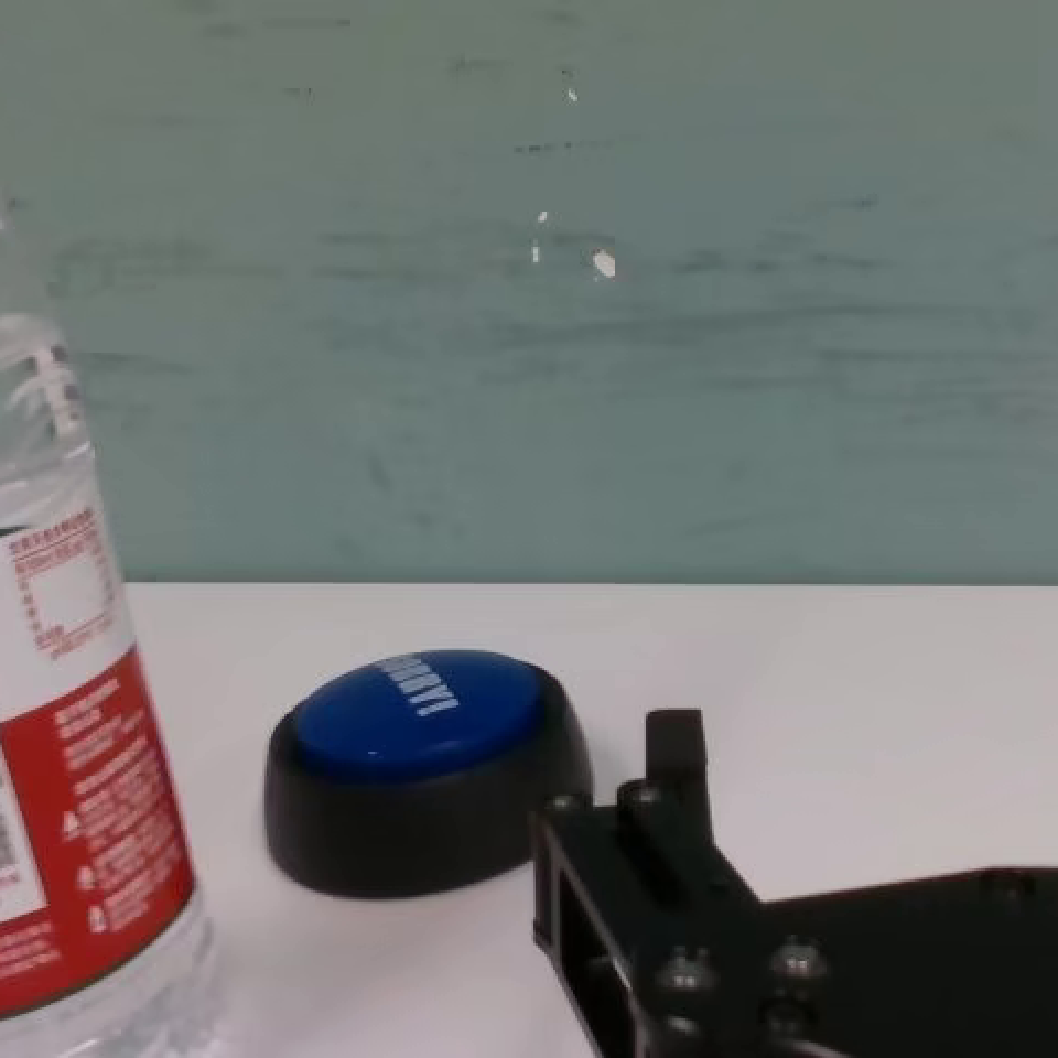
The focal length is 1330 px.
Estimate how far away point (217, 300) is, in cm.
53.3
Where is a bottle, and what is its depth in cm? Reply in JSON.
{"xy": [58, 924], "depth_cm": 23.4}
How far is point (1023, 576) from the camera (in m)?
0.48
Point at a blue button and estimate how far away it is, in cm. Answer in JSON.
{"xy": [411, 717], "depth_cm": 33.5}
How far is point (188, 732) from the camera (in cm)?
43.1
